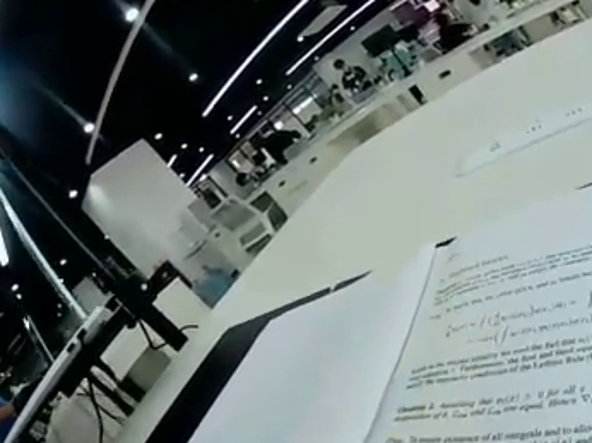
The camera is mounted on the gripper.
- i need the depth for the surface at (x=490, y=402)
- about 9.2 centimetres
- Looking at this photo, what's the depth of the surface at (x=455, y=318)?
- about 13.9 centimetres
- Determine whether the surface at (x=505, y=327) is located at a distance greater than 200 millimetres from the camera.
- no
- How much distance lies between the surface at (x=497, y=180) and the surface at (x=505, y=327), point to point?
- about 16.2 centimetres
